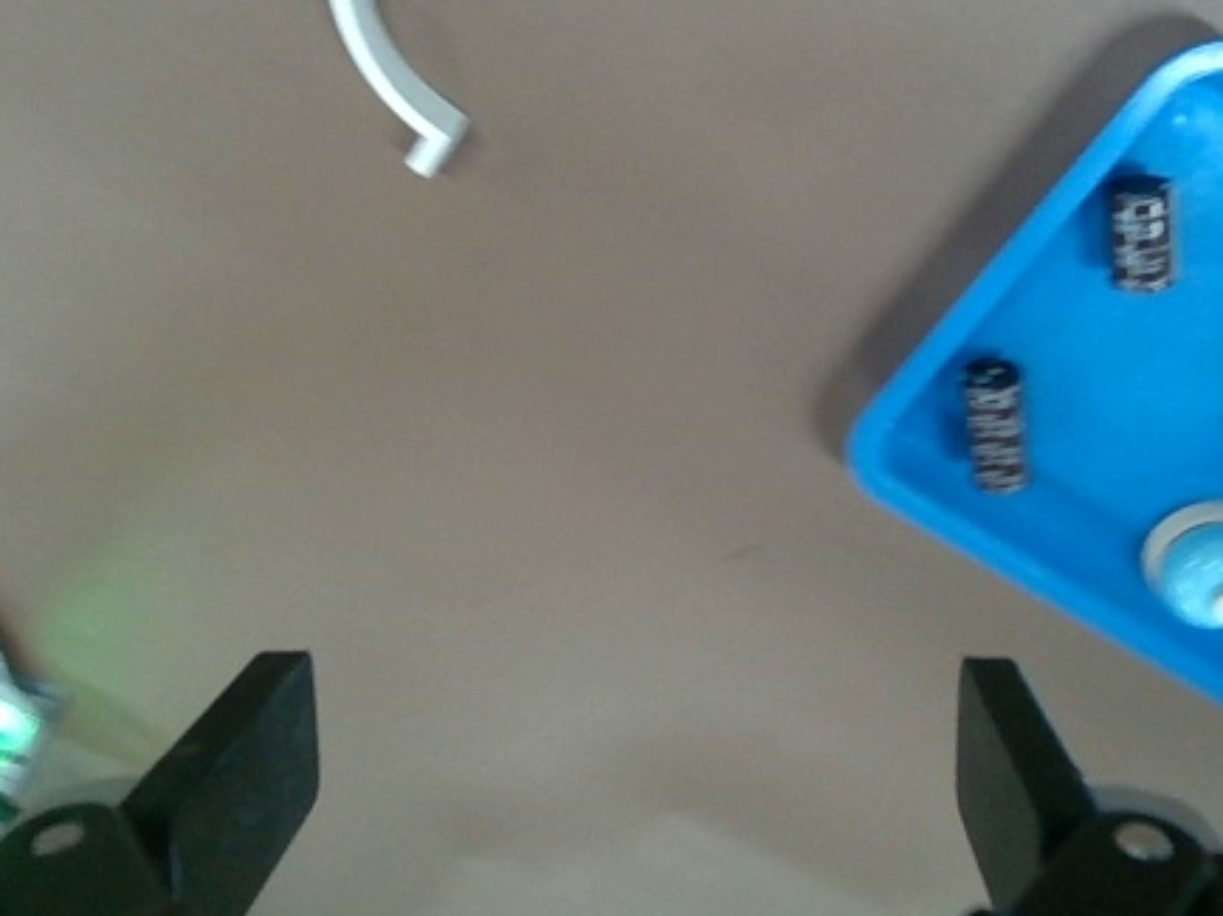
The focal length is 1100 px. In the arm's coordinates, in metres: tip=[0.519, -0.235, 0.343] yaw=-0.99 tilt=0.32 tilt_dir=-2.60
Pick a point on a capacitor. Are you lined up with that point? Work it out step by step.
Capacitor: pixel (993, 381)
Where the gripper would land: (686, 128)
Offset right in the image ≈ 0.139 m
Offset up in the image ≈ -0.118 m
Image right, in the arm's axes = (cos(yaw), sin(yaw)) = (cos(-0.99), sin(-0.99)) = (0.549, -0.836)
Image up, in the arm's axes = (-sin(yaw), cos(yaw)) = (0.836, 0.549)
Move = offset right × image right + offset up × image up = 0.139 × (0.549, -0.836) + (-0.118) × (0.836, 0.549) = (-0.022, -0.181) m
Goal = tip + move = (0.519, -0.235) + (-0.022, -0.181) = (0.497, -0.416) m
Length of the move = √((-0.022)² + (-0.181)²) = 0.182 m
Lined up (within 0.02 m)? 0.182 ≥ 0.02, so no
